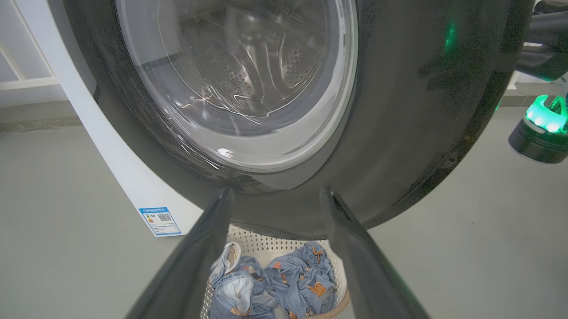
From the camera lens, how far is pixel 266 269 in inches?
18.99

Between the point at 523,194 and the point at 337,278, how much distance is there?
0.737 meters

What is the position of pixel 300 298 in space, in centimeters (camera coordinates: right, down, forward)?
(2.9, 26.2, 39.8)

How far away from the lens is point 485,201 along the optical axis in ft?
2.176

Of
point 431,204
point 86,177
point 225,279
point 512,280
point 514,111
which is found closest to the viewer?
point 225,279

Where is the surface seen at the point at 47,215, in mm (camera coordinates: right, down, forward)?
(-737, 186, 643)

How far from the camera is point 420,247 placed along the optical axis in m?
0.543

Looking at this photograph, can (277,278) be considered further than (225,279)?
Yes

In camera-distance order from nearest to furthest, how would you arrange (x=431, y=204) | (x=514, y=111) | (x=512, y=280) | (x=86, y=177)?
(x=512, y=280) < (x=431, y=204) < (x=86, y=177) < (x=514, y=111)

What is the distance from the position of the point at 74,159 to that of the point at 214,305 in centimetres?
96.2

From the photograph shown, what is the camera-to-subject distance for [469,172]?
776 millimetres

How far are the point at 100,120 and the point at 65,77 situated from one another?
0.078m

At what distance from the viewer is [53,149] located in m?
0.968

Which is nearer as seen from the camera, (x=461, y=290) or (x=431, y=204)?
(x=461, y=290)

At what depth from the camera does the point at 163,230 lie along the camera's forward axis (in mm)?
549

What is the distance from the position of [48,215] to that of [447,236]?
116.6cm

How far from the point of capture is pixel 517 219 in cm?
60.1

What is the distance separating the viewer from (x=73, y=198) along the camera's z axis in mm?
704

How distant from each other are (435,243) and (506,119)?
105.5 centimetres

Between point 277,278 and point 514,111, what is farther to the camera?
point 514,111

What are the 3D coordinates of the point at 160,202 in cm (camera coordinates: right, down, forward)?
(-27.7, 10.6, 49.1)

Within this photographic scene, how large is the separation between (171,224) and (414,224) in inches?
25.31

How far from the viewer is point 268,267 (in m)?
0.479
